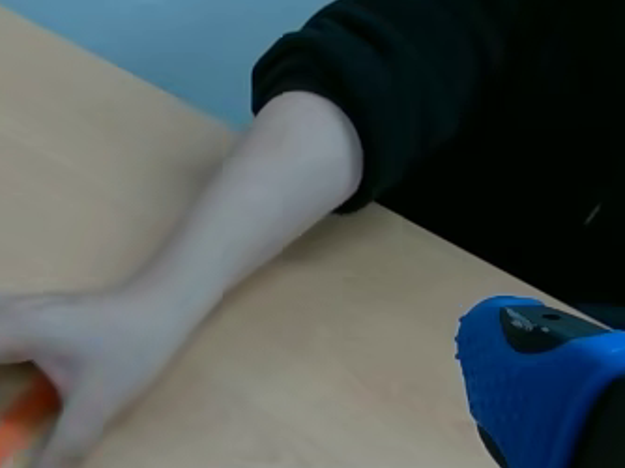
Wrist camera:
Looking at the spot at pixel <169, 148> and the spot at pixel <552, 373>, the camera sits closer to the spot at pixel <552, 373>.
Between the spot at pixel <133, 294> and the spot at pixel <425, 88>, the one more in the foreground is the spot at pixel <133, 294>.
The direct distance between the spot at pixel <210, 158> and the spot at pixel <552, 373> works out to 54.3 cm.
The distance from the spot at pixel <133, 294> to the spot at pixel <51, 175> is 18.9 cm.
The distance from the camera to the spot at pixel <210, 158> comes out to 61.9 cm.
Measured from the camera, the spot at pixel <339, 367> is 48.6 cm away.
The segment joining the spot at pixel <169, 148> and the spot at pixel <425, 88> has a length of 21.3 cm.
